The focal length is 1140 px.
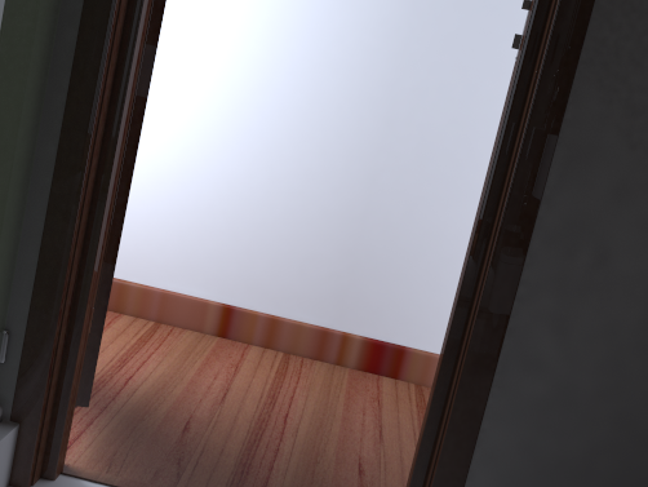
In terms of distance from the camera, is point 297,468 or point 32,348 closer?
point 32,348

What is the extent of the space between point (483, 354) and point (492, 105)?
5.41 feet

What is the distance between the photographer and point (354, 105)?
3615 millimetres

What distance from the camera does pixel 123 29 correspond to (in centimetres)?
212

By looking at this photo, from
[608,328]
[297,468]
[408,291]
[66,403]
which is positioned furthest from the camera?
[408,291]

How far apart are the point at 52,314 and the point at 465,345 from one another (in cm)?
77

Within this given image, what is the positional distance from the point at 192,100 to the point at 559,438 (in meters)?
1.93

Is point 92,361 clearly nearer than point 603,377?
No

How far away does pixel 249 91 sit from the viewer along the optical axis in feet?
11.9

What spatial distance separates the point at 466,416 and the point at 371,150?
1.65 meters

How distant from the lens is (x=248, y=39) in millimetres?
3605

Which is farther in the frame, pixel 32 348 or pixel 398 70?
pixel 398 70

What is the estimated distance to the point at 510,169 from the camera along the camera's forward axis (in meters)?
2.07

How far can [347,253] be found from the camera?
3675 mm

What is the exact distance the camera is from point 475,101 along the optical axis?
359 cm

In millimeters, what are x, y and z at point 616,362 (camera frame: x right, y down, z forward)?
(520, 213, 2071)

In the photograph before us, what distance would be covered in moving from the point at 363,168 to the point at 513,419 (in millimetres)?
1652

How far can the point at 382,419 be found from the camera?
10.5 feet

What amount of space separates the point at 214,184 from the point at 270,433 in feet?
3.54

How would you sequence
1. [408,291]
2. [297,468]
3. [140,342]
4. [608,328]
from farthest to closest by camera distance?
1. [408,291]
2. [140,342]
3. [297,468]
4. [608,328]

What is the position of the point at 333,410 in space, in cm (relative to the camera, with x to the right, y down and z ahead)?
(3, 47, 318)

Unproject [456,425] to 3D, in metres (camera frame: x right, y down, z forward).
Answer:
(0.24, 0.33, 2.10)

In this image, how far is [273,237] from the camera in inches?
145
